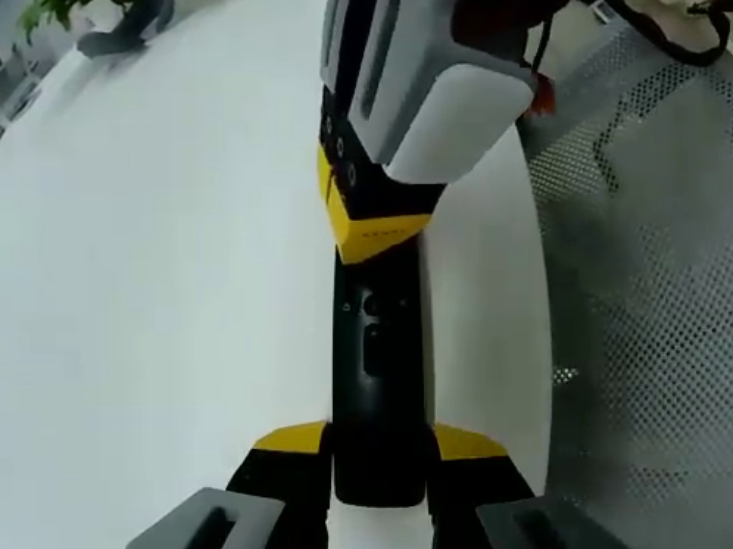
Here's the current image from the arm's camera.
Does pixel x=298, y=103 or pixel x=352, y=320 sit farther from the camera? Pixel x=298, y=103
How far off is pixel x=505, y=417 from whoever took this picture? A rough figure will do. 0.12 m
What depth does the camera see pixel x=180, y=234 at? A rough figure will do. 0.16 m
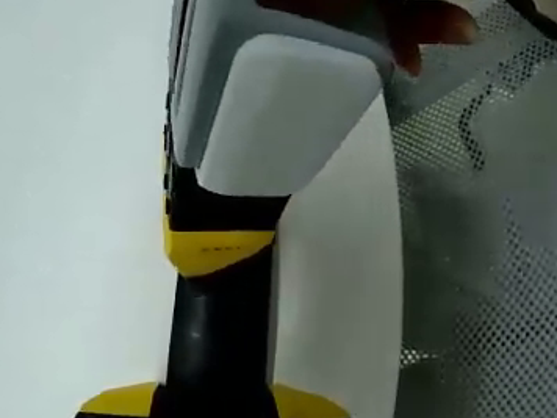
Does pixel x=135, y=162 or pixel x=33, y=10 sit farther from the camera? Pixel x=33, y=10
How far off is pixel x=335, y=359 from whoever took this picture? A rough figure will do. 0.13 m
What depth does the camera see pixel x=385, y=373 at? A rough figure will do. 0.14 m
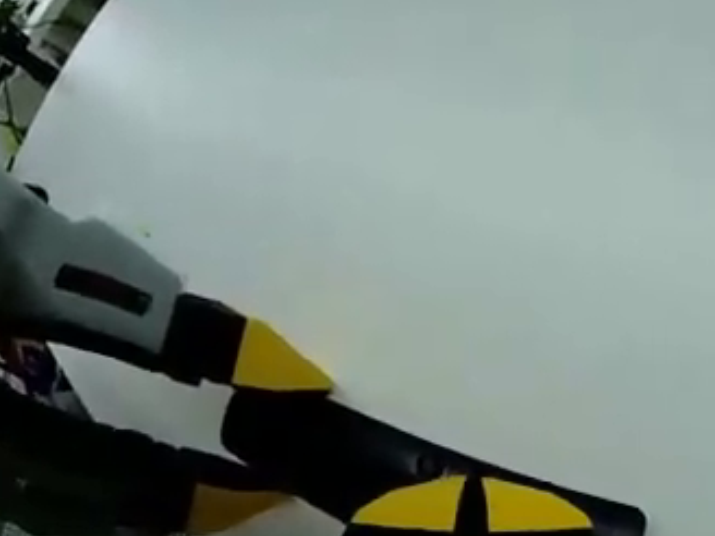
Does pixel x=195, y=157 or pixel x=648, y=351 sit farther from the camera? Pixel x=195, y=157
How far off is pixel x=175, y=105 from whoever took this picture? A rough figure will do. 0.29 m
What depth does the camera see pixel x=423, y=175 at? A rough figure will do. 0.17 m
